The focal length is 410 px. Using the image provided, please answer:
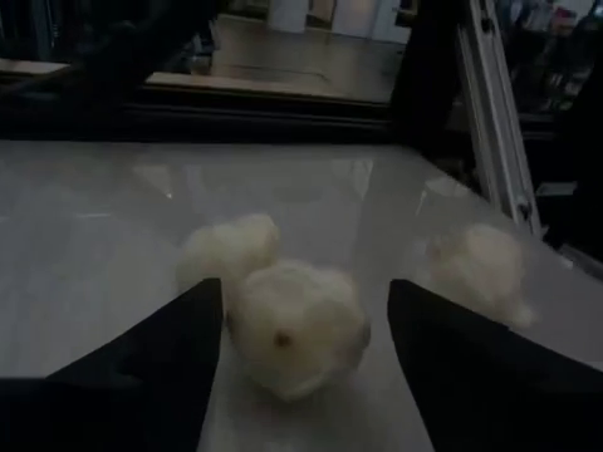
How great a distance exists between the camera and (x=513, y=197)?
0.723 feet

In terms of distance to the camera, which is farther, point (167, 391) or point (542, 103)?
point (542, 103)

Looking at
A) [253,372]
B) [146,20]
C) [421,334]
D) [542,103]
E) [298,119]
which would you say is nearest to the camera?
[421,334]

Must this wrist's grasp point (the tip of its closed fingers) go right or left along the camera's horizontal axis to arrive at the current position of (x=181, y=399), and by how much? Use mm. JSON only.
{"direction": "left", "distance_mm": 24}

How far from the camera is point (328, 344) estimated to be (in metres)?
0.109

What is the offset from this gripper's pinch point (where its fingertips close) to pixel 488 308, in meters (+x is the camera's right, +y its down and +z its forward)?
(0.059, 0.007, 0.029)

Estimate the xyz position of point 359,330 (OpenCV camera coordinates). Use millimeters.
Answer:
(16, 29, 113)

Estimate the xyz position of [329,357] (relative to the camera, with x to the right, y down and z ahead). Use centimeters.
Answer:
(0.7, 3.5, 10.9)

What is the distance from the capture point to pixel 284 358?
10.7 centimetres

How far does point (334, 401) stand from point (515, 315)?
0.069 metres

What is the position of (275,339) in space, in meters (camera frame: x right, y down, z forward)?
(-0.007, 0.030, 0.107)

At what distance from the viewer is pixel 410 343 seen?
0.311 ft

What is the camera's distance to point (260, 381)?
4.42 inches

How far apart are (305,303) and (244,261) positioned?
1.38 inches

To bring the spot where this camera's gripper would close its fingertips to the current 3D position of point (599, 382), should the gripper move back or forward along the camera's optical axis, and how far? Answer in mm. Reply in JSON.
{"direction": "back", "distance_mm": 51}

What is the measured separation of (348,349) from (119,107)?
0.208 meters

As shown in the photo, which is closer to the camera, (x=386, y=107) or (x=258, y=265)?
(x=258, y=265)

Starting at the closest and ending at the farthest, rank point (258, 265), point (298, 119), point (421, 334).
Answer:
1. point (421, 334)
2. point (258, 265)
3. point (298, 119)

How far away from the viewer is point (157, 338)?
2.71 inches

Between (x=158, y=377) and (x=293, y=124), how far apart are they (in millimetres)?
239

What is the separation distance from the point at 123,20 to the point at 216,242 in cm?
16.8

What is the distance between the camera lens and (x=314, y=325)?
0.354 feet

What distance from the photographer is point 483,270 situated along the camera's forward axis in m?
0.143

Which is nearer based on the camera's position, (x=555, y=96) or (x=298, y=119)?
(x=298, y=119)

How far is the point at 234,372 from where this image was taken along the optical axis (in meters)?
0.122

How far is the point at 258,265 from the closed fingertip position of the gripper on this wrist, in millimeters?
34
